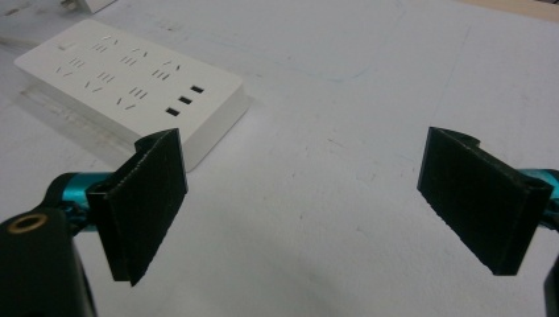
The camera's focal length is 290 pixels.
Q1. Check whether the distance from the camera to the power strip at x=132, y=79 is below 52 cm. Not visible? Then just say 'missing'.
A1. yes

